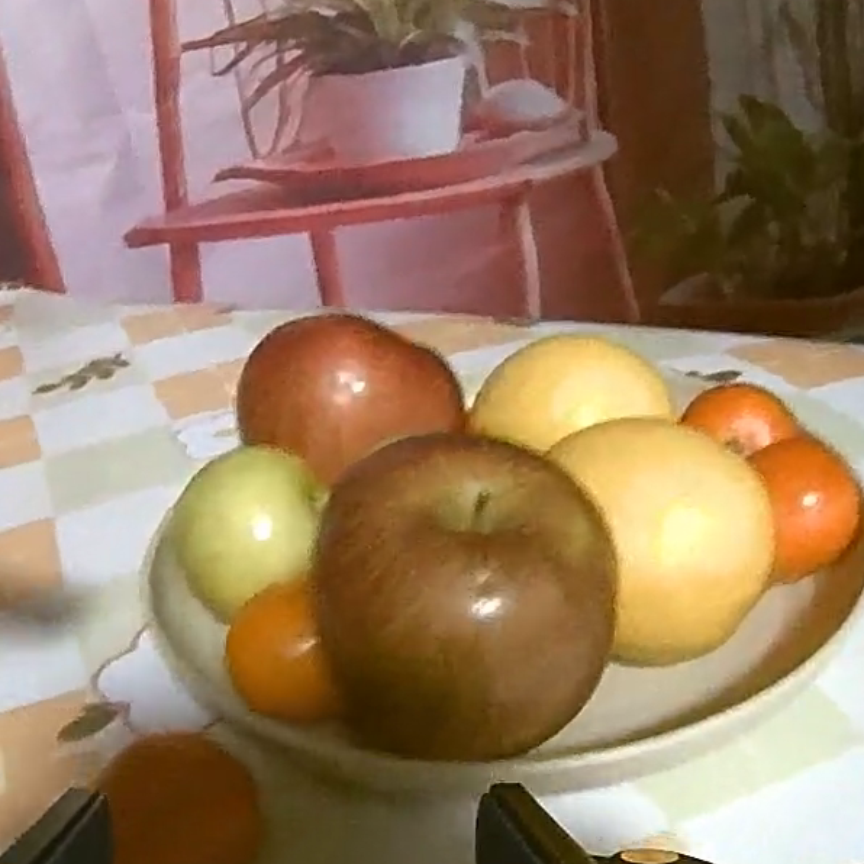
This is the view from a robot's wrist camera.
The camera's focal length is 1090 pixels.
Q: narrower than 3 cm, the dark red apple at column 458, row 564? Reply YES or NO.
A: NO
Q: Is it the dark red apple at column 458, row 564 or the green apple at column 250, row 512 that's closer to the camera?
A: The dark red apple, I think.
